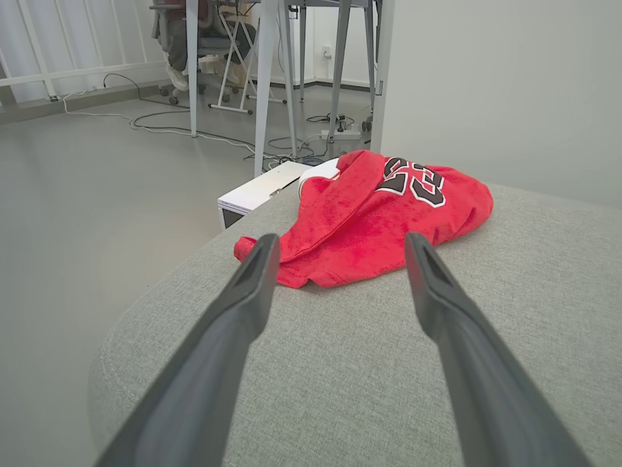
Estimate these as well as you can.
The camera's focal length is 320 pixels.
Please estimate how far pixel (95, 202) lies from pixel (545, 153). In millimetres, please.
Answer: 1508 mm.
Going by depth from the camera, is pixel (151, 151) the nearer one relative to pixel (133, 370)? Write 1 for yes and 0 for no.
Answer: 0
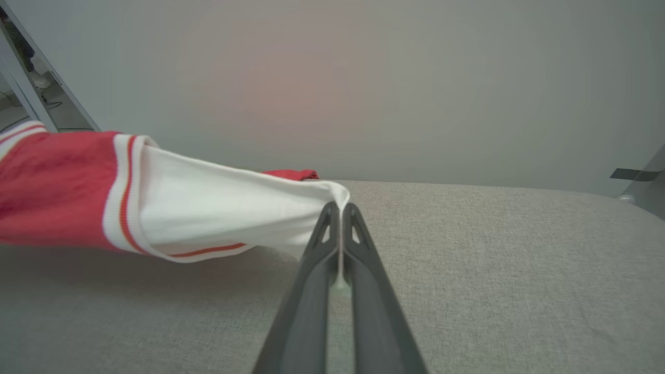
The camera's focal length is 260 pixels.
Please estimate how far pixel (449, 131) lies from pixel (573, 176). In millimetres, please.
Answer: 226 mm.
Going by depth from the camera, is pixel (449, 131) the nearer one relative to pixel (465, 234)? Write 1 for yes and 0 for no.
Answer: 0
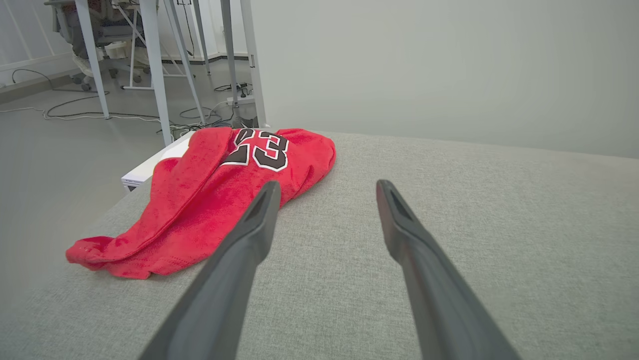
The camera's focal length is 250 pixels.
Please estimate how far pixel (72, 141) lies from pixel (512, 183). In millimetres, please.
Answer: 1921 mm.
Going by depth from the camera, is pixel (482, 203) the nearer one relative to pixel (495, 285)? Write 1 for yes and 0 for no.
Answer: 0
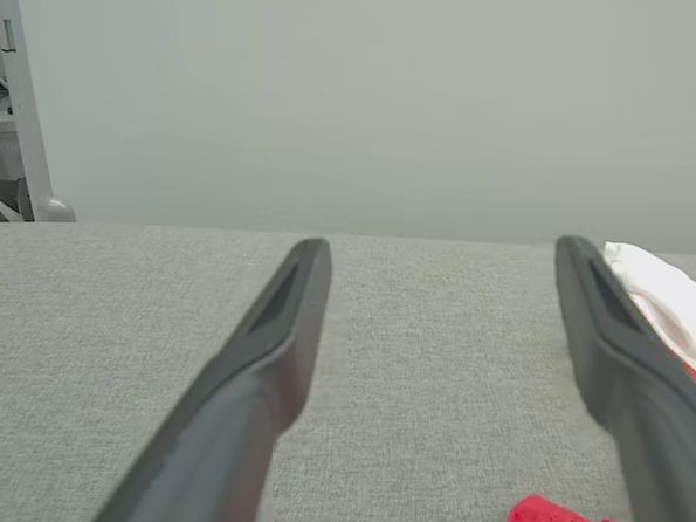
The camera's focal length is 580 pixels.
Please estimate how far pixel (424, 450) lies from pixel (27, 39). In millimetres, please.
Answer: 630 mm.
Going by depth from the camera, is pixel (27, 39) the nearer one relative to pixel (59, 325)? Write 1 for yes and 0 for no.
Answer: 0
